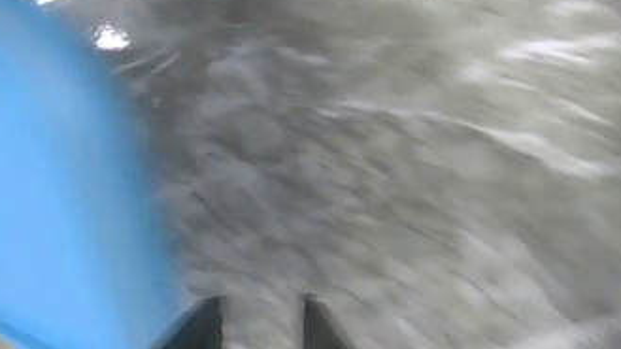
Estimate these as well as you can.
Going 18 mm along the direction the fingers point: short of the blue lid still?
Answer: yes
From the wrist camera, does the blue lid show up left or right of the gripper?
Answer: left
